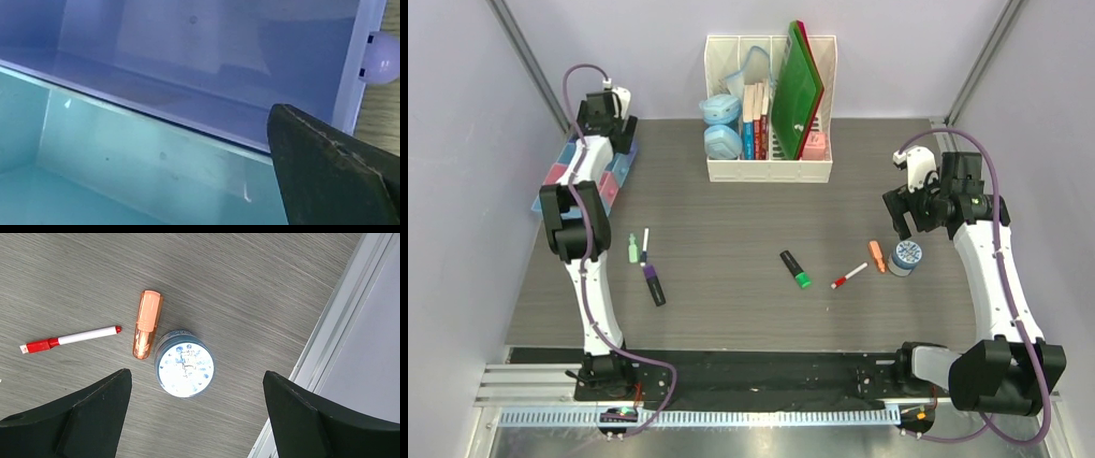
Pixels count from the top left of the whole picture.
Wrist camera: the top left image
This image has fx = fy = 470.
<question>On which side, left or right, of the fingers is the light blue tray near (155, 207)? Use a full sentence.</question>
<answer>Aligning the TCP with the light blue tray near (155, 207) requires a shift to the right.</answer>
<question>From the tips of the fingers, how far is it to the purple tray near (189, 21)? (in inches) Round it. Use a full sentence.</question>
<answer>From the end effector fingertips to the purple tray near (189, 21) it is 4 inches.</answer>
